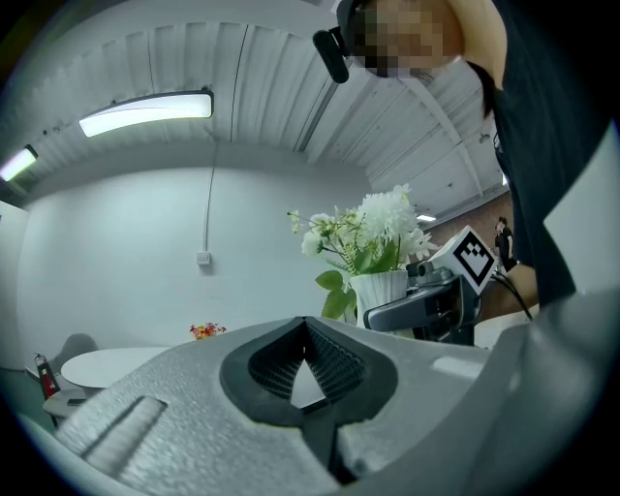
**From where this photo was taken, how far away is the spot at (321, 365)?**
8.1 centimetres

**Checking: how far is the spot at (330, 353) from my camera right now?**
7.4 centimetres

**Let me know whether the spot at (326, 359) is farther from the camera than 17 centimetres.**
no

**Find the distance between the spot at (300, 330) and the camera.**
9.6 centimetres

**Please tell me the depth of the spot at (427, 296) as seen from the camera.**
12.7 centimetres

